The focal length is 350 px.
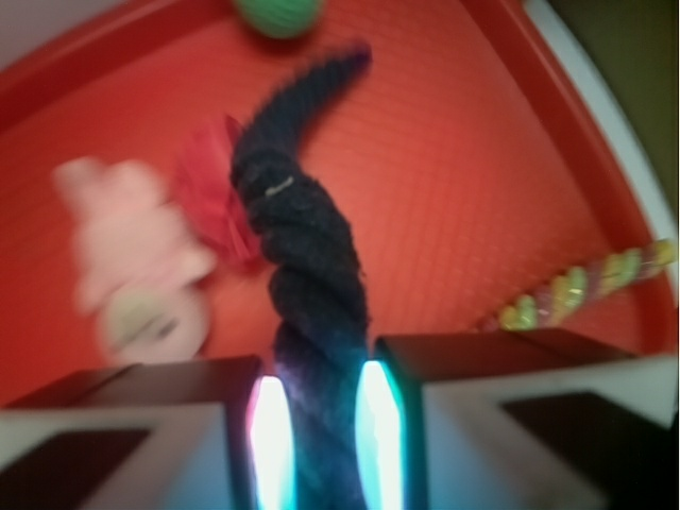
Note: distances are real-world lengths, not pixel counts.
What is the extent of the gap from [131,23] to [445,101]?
155mm

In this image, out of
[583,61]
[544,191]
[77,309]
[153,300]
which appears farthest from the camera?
[583,61]

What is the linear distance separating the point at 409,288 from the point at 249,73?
0.127 meters

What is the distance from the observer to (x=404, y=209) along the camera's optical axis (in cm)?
16.6

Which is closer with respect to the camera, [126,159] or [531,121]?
[126,159]

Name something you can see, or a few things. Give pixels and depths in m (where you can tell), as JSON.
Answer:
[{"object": "twisted navy rope", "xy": [308, 255]}, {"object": "red knot", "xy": [213, 197], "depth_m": 0.134}]

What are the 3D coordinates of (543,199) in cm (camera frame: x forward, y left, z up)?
(17.5, -11.4, 3.1)

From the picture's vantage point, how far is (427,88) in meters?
0.173

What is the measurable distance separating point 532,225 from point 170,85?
190mm

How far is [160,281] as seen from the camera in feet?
0.389

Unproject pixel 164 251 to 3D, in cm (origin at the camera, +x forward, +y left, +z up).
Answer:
(12.0, 5.5, 0.3)

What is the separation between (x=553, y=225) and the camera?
17.5cm

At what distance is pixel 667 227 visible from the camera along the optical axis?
198mm

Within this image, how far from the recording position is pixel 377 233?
0.164m

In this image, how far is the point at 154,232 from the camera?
120 mm

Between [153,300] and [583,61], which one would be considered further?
[583,61]

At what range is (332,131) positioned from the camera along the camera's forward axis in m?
0.166

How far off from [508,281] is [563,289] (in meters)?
0.024
